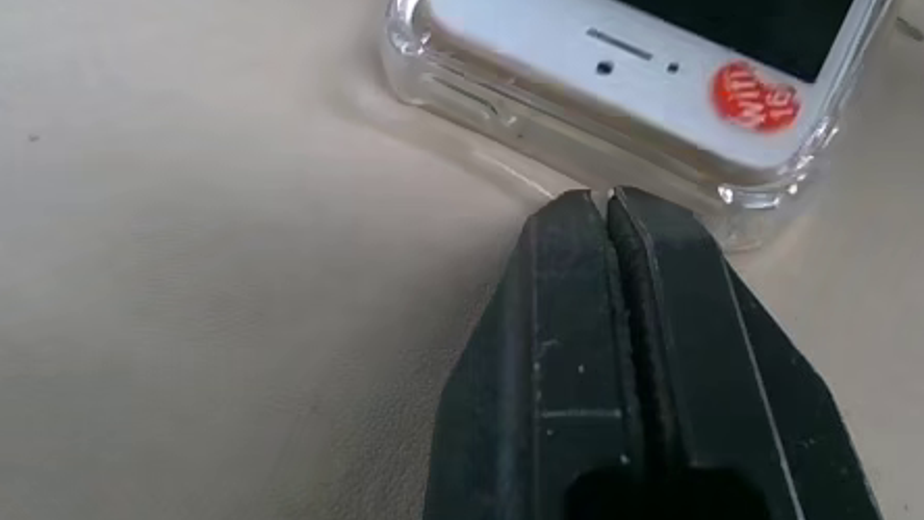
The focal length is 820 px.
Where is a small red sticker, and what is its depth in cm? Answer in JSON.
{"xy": [760, 105], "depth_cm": 10.4}
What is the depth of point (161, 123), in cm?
11.0
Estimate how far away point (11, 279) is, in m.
0.097
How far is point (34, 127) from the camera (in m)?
0.108
